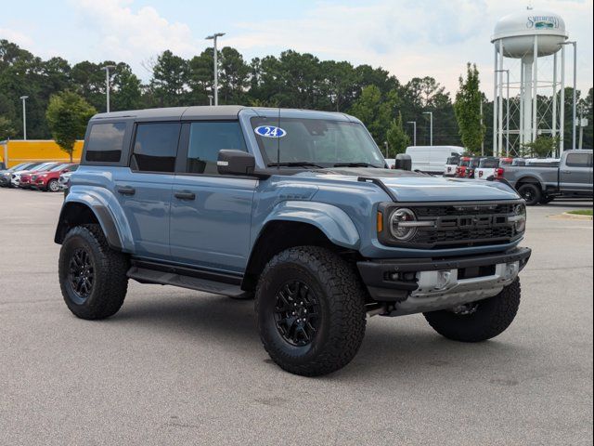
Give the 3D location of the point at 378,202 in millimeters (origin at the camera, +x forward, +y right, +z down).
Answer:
(5293, 556, -143)

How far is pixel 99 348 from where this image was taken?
252 inches

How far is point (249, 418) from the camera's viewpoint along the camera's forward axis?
467 cm

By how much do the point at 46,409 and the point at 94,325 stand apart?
2.56 m

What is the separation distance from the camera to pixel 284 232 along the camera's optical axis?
19.9ft

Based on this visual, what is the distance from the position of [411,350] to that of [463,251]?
1.27 metres

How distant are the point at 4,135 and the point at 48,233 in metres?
63.3

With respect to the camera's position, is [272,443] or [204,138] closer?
[272,443]

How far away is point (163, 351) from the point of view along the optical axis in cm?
635

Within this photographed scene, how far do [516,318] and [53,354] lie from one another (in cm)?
442

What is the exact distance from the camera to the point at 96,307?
7.38 m

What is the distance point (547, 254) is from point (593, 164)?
37.2 ft

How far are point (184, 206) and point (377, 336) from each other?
6.88ft

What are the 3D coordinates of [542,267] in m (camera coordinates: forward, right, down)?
(11.36, 3.60, 0.65)

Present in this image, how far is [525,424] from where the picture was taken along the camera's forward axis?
4566 millimetres

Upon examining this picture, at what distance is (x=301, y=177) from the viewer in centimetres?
594

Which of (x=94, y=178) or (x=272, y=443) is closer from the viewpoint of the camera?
(x=272, y=443)

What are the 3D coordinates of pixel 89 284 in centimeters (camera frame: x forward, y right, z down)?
(756, -203, 60)

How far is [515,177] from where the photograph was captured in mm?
27062

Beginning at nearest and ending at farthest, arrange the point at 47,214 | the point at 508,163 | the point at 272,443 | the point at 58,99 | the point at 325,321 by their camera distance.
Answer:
the point at 272,443
the point at 325,321
the point at 47,214
the point at 508,163
the point at 58,99

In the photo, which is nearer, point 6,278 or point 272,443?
point 272,443

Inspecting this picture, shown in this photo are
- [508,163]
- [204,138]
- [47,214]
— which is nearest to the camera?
[204,138]

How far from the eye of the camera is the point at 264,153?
253 inches
